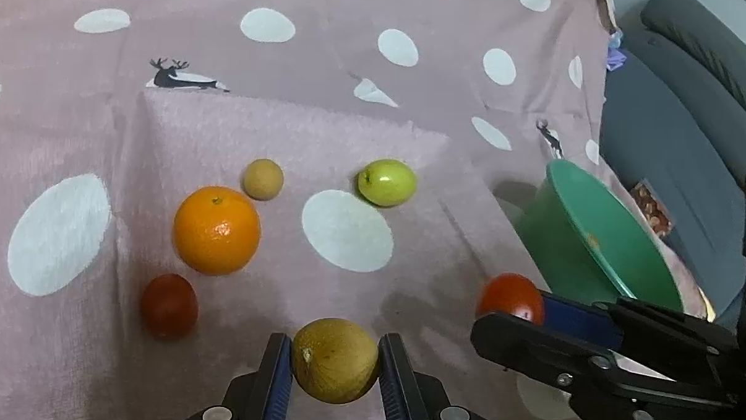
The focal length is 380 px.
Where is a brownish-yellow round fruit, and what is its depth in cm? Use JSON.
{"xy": [334, 357], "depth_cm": 10.6}
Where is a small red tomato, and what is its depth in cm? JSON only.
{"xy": [170, 310], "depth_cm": 15.4}
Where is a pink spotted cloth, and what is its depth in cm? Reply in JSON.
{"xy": [104, 41], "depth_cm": 29.2}
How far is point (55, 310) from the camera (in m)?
0.131
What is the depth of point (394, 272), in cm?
25.3
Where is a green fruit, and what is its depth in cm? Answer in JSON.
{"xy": [386, 181], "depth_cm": 26.9}
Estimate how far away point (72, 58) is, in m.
0.258
